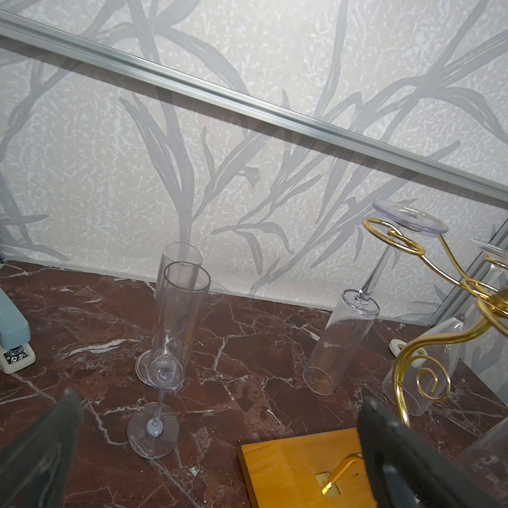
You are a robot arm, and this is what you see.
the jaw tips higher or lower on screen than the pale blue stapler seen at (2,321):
lower
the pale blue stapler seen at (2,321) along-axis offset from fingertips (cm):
25
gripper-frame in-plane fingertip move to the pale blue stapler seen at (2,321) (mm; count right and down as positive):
[-289, 165]
